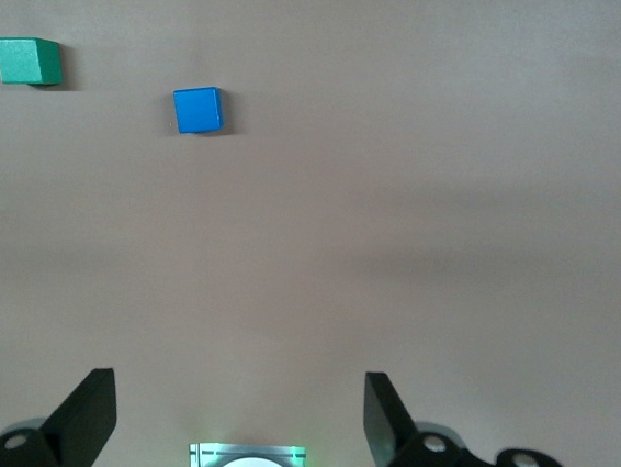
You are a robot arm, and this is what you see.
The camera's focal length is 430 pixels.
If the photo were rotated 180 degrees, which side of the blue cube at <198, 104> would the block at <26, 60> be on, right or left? right
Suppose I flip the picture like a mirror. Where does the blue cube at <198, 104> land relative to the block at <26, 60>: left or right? left
